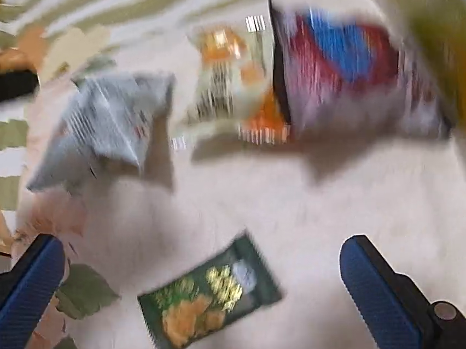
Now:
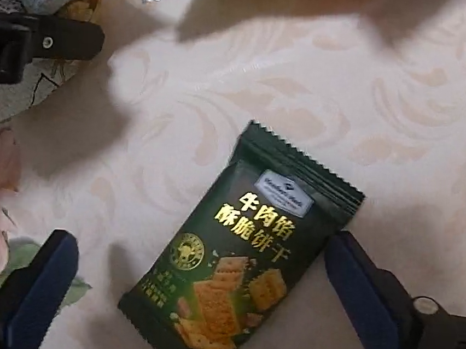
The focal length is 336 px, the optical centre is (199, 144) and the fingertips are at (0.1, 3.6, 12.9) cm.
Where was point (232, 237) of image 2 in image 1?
[209, 286]
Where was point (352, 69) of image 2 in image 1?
[288, 194]
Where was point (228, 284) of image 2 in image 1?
[197, 309]
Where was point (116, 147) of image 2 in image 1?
[149, 220]
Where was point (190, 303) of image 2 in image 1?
[176, 314]
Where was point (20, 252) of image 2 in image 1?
[78, 272]
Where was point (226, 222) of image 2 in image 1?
[210, 277]
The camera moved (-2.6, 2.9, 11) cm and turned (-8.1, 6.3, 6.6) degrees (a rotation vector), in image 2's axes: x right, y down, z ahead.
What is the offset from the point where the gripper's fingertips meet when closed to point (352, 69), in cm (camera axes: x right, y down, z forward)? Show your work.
Match in image 1: (288, 194)
Lens distortion: too large to triangulate
Estimated depth ≈ 13.2 cm
Right of the camera ≈ 6.6 cm
Down from the camera ≈ -3.3 cm
From the fingertips = (right, down, depth) − fingertips = (6.6, -3.3, 13.2) − (0.1, 3.6, 12.9) = (6.5, -6.9, 0.3) cm
If I closed now, would that point be between the fingertips? no
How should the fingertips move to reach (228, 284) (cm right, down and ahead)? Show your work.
Match in image 1: (197, 309)
Lens distortion: noticeable, but triangulation still works here
Without the rotation = (197, 309) rotated by (8.1, -6.3, -6.6) degrees = (176, 255)
Shift in x = 176 − 228 = -52 px
Pixels from centre = 176 − 199 = -23 px
Depth = (focal length × move right − pixels from centre × move ahead) / shift = (336 × (-2.6) − (-23) × 11) / (-52) = (-873.6 − (-253)) / (-52) = -620.6 / (-52) = 11.9 cm
Right of the camera ≈ 1.1 cm
Down from the camera ≈ 5.3 cm
From the fingertips = (right, down, depth) − fingertips = (1.1, 5.3, 11.9) − (0.1, 3.6, 12.9) = (1.0, 1.7, -1.0) cm
If I closed now, would that point be between the fingertips? maybe
